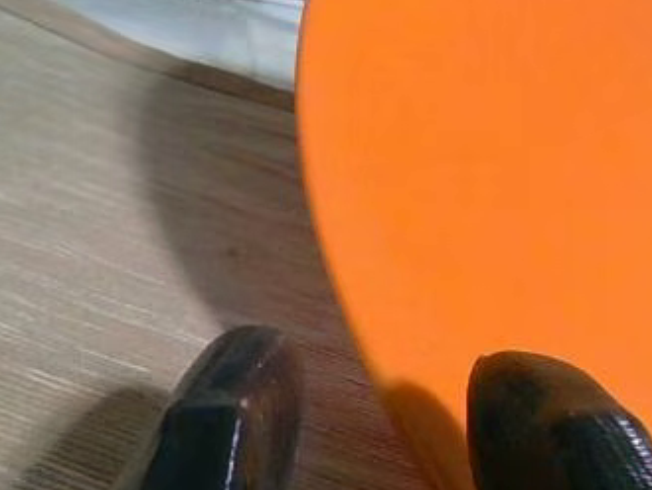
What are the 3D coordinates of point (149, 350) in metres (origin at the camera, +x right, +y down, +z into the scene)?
(-0.029, 0.017, 0.129)

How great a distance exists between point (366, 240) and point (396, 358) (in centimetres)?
2.0

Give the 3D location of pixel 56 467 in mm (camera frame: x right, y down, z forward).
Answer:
(-37, 30, 107)

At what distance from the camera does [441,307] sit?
0.388 ft

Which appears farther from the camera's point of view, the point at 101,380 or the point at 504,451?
the point at 101,380

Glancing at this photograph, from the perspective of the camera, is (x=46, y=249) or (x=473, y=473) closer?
(x=473, y=473)

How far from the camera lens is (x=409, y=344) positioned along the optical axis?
4.47 inches

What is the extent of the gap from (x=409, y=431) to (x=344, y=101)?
2.27 inches

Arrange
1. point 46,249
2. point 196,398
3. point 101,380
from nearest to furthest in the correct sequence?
point 196,398
point 101,380
point 46,249

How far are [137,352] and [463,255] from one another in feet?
0.176

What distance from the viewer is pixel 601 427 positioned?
2.87 inches

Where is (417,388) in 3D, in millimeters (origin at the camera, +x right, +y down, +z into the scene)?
(12, 20, 110)

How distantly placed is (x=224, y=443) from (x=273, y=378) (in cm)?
1.9

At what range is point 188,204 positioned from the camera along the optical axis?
6.62 inches

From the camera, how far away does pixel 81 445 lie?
0.365 feet

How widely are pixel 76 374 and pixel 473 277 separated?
62 millimetres

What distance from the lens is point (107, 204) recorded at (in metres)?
0.163

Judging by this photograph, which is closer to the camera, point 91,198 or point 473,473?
point 473,473

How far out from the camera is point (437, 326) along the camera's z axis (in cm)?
11.6

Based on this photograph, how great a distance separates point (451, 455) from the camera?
0.344 ft

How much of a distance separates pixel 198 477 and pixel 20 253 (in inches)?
3.57

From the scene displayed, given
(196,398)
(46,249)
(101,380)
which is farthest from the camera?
(46,249)

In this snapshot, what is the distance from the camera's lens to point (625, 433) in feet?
0.237
